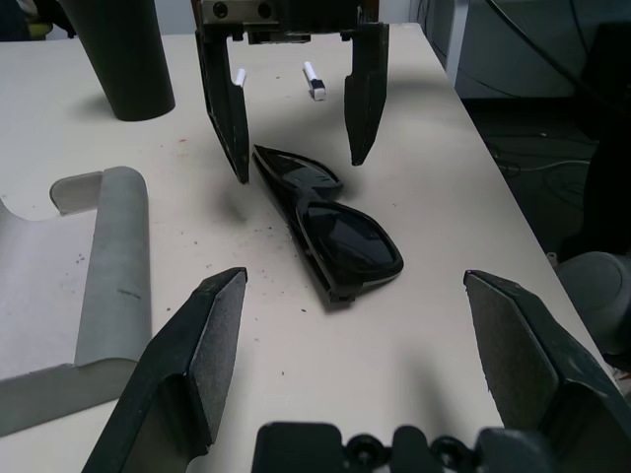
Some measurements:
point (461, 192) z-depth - 0.241 m
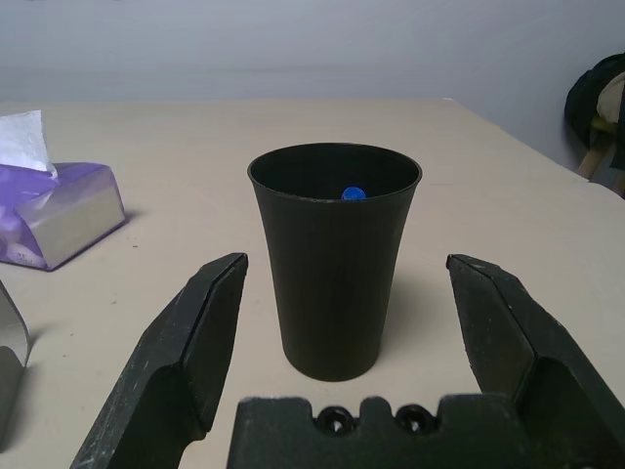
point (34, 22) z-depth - 1.210 m
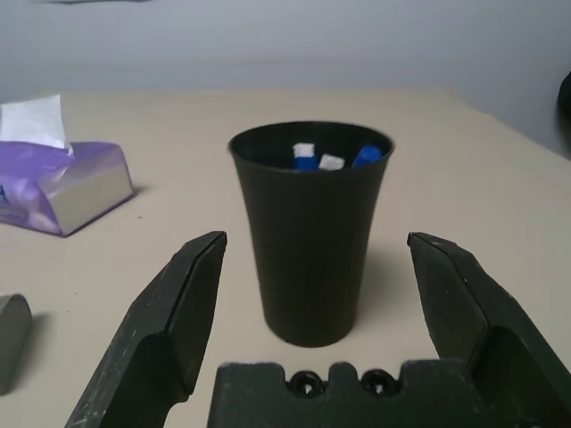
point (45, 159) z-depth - 0.329 m
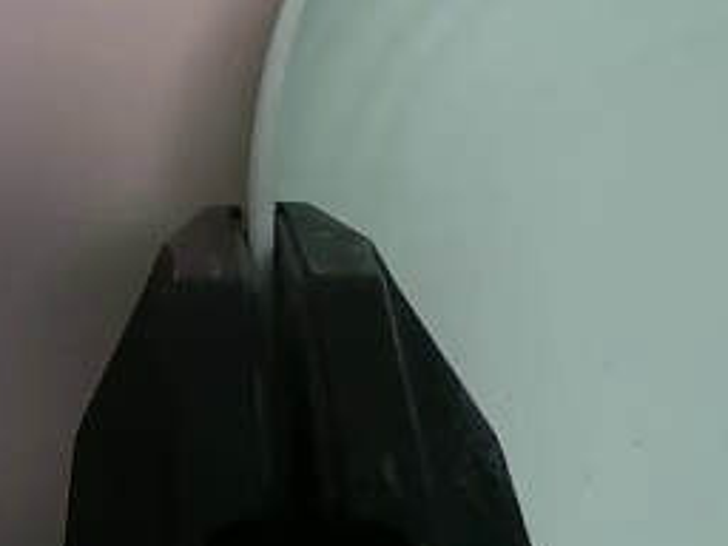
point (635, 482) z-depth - 0.138 m
